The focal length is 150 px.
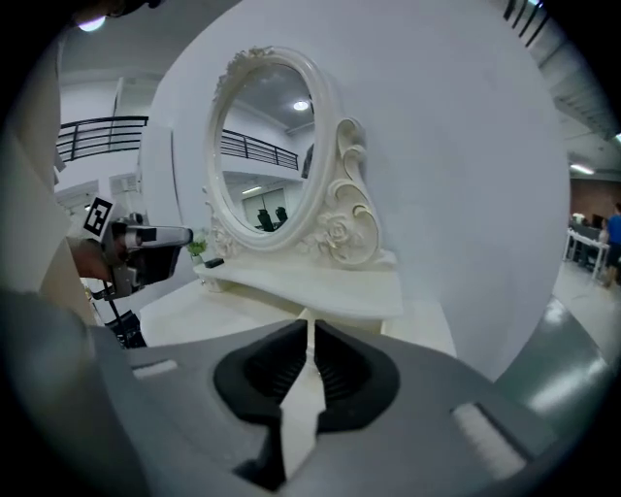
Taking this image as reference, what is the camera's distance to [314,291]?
28.6 centimetres

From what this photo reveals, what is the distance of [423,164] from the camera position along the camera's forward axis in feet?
0.752

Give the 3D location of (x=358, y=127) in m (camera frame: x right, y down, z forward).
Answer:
(0.092, -0.238, 0.237)

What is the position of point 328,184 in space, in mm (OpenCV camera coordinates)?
(35, -135, 301)

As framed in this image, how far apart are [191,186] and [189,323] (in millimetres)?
790

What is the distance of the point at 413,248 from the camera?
0.947 ft

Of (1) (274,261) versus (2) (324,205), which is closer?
(2) (324,205)

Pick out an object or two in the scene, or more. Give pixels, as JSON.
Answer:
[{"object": "thin slit", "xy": [309, 330]}]

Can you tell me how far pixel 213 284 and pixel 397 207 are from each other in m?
0.645

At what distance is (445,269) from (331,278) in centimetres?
27.0

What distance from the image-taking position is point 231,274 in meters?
0.436

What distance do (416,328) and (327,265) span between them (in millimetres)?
252

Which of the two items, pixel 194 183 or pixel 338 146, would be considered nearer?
pixel 338 146

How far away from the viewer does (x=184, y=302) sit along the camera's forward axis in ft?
1.481

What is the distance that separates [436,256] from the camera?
269 millimetres

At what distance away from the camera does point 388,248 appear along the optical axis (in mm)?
315

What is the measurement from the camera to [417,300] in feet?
1.021

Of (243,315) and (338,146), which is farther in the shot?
(243,315)
